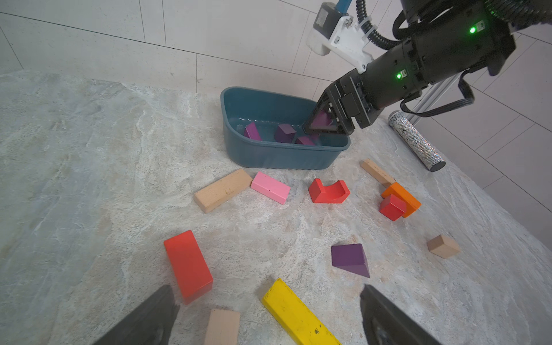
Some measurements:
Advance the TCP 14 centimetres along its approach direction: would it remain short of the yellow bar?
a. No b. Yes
a
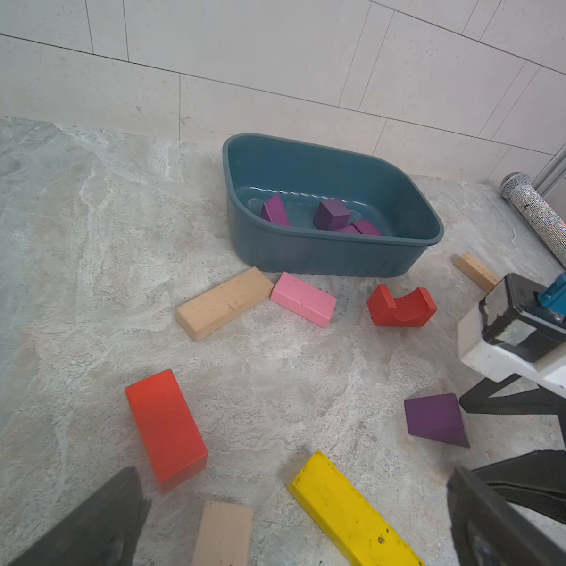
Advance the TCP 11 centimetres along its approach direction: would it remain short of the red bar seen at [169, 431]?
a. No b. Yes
a
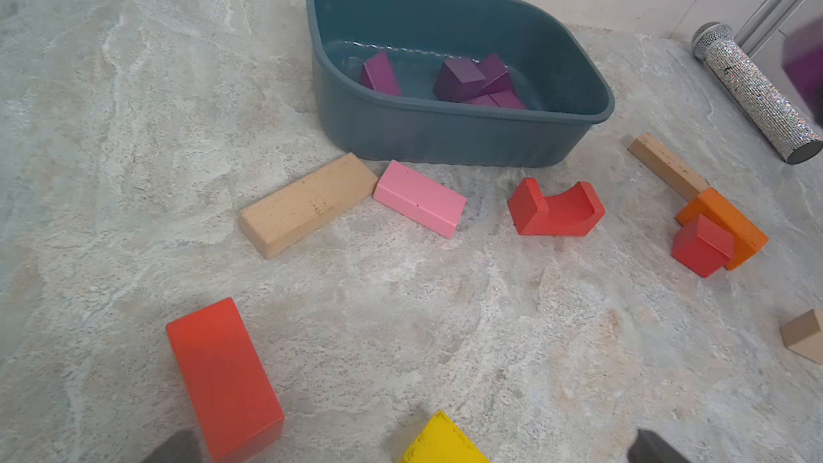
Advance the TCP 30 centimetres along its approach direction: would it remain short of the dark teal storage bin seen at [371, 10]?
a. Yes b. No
a
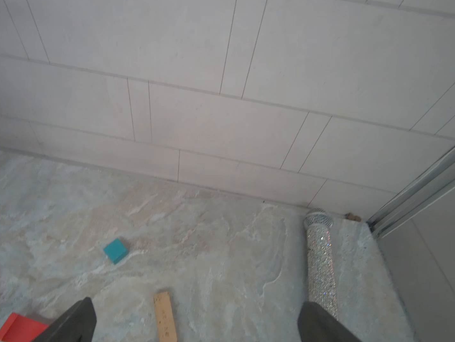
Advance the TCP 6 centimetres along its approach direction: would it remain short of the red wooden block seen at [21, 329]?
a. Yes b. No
a
